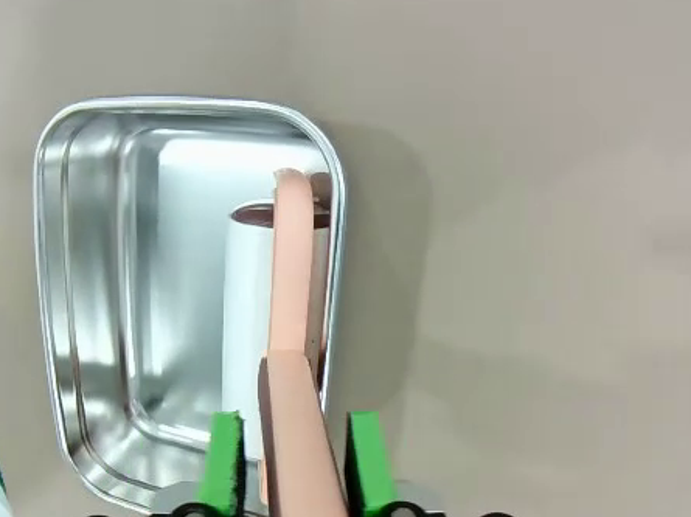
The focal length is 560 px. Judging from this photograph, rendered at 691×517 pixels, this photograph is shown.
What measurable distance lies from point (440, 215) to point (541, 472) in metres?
0.134

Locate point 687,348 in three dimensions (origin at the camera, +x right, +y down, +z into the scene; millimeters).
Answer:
(155, 37, 221)

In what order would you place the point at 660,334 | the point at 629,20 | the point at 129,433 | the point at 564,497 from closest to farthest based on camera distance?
the point at 629,20
the point at 660,334
the point at 564,497
the point at 129,433

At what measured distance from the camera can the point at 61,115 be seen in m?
0.193

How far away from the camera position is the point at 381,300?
0.245m

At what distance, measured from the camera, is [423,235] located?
0.235 metres

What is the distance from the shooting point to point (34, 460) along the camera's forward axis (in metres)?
0.317

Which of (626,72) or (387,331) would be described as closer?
(626,72)

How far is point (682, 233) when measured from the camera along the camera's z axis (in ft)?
0.693

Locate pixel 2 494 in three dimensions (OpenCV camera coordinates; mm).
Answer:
(-400, 270, 530)

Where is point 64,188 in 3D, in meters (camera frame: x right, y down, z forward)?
(-0.118, -0.032, 0.217)

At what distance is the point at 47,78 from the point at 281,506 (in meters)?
0.248

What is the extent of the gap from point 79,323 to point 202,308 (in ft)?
0.195

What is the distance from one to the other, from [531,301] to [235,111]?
14.3 centimetres

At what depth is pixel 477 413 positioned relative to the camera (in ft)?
0.815

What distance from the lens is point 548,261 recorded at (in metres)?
0.227

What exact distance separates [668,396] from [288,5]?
243 millimetres

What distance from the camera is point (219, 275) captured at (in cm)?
25.7

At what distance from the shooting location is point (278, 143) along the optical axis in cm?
23.6

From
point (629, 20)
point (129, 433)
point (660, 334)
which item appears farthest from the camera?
point (129, 433)

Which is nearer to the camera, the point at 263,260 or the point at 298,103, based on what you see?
the point at 263,260

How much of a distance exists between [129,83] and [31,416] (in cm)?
21.6

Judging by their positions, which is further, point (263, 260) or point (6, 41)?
point (6, 41)
